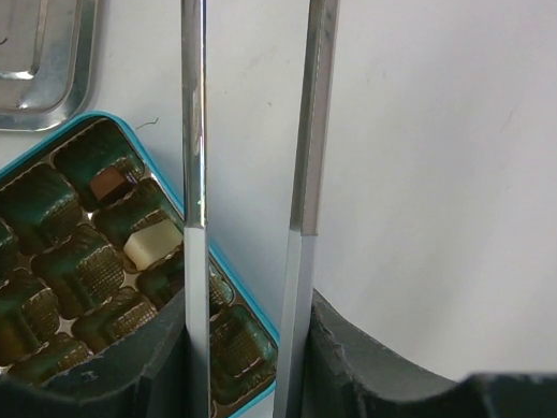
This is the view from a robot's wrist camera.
Please say distance from gripper finger tip until the chocolate located at [112, 185]. (Unit: millimetres) No need to be exact. 155 mm
